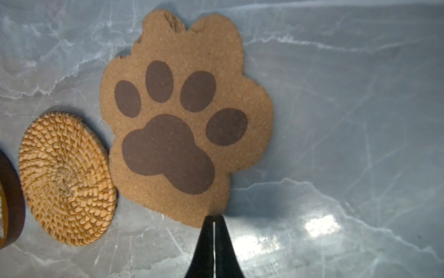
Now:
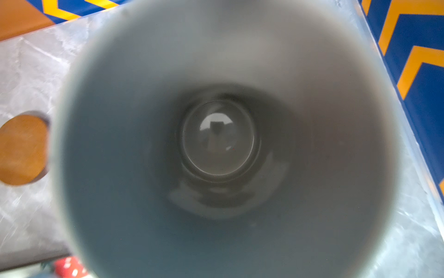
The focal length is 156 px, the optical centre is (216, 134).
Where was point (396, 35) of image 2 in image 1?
out of view
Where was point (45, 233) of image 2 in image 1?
out of view
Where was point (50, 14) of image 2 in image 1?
out of view
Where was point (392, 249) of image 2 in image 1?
out of view
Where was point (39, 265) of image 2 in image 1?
out of view
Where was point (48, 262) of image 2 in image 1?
out of view
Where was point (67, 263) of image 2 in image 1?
out of view
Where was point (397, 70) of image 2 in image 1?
out of view
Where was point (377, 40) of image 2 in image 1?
out of view
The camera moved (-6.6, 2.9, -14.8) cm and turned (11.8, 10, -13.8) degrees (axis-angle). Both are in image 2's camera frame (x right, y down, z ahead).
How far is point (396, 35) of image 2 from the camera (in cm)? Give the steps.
In image 1: out of view, so can't triangulate
Depth ≈ 26.9 cm
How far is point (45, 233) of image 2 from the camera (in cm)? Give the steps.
In image 1: out of view, so can't triangulate
Depth ≈ 24.4 cm
